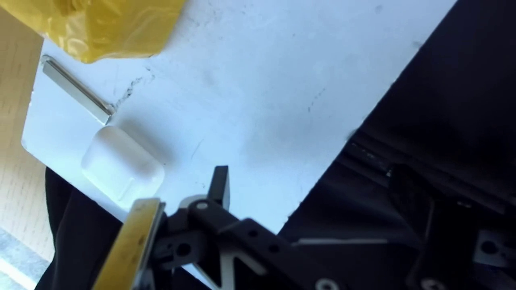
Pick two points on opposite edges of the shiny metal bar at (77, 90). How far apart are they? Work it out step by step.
True size ≈ 6.2 cm
Edges: (41, 58), (109, 117)
Size in pixels = √((109 - 41)² + (117 - 58)²) = 90 px
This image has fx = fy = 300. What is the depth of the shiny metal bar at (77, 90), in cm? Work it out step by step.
Distance from the camera = focal length × true size / size in pixels = 300 × 6.2 / 90 = 20.7 cm
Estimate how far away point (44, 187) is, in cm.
25.4
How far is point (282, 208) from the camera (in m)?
0.18
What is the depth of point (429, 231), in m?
0.09
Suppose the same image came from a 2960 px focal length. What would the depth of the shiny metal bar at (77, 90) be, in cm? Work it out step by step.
Distance from the camera = focal length × true size / size in pixels = 2960 × 6.2 / 90 = 203.9 cm
